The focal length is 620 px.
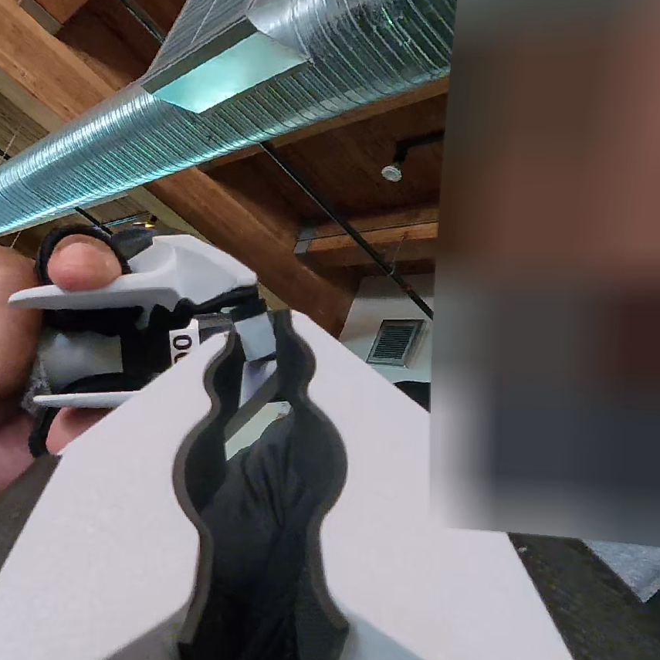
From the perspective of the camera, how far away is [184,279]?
0.17 m

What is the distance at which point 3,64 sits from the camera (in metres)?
3.49

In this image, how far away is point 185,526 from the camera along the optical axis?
0.08m

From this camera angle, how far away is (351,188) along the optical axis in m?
4.53

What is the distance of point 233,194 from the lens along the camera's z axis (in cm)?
462.7

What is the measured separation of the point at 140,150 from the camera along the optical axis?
3118mm

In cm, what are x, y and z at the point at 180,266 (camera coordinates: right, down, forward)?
(-4.3, -1.7, 17.3)

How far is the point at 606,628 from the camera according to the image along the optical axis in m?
0.07

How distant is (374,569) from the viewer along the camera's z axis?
0.07 metres

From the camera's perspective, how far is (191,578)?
7.1 cm
